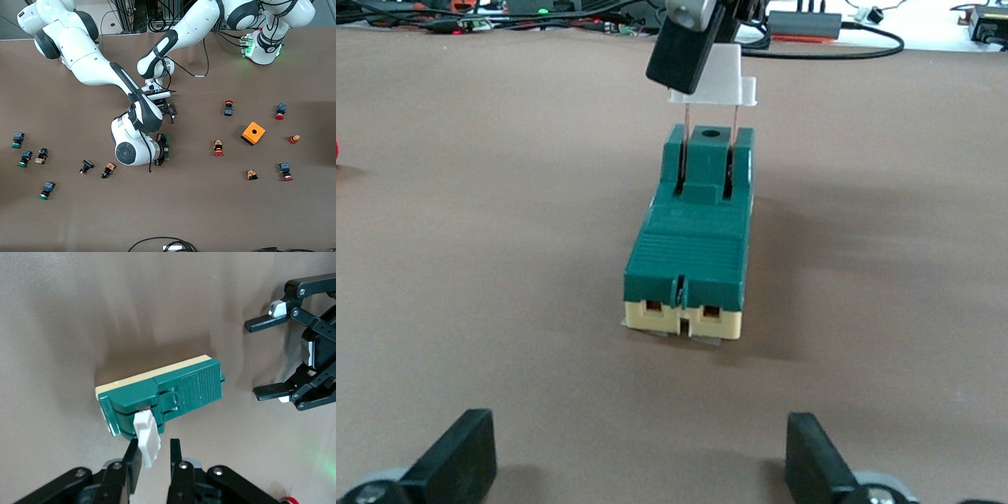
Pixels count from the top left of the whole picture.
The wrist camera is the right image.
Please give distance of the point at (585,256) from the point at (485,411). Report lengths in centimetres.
Straight line: 10.2 cm.
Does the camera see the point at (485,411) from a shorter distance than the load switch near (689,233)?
Yes.
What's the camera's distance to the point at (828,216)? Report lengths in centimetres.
Around 26.6 cm.
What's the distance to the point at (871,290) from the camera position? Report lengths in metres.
Around 0.214 m.
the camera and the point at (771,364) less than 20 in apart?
Yes.
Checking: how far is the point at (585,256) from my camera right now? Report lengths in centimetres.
I'd say 23.7 cm.
